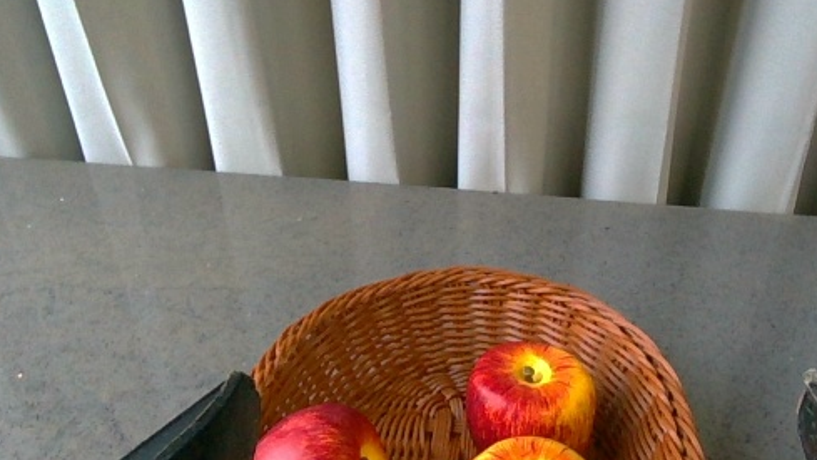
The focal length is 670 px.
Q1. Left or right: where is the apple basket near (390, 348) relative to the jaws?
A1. Left, judging by the image.

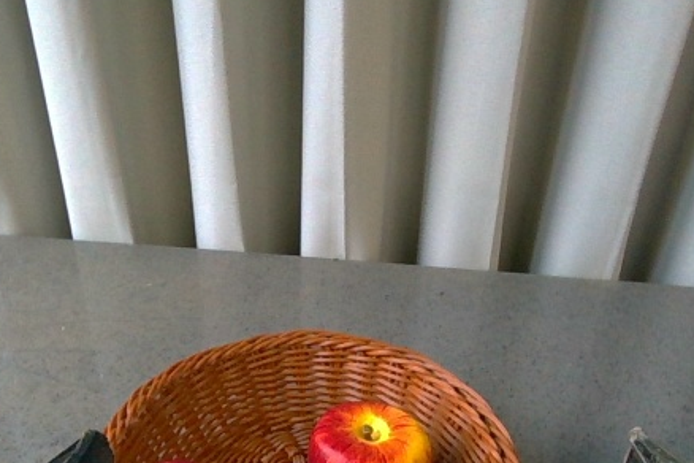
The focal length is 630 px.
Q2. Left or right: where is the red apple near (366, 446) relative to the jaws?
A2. Right, judging by the image.

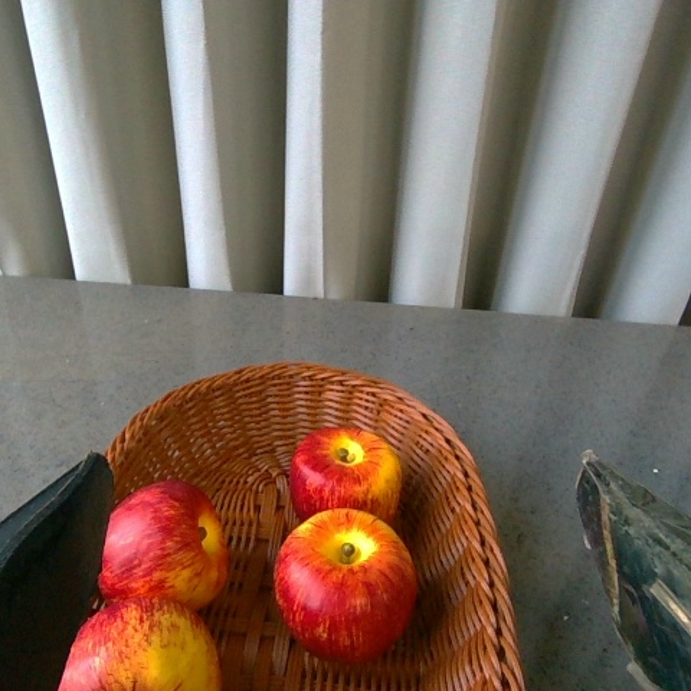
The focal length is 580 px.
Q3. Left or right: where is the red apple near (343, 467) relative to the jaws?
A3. Right, judging by the image.

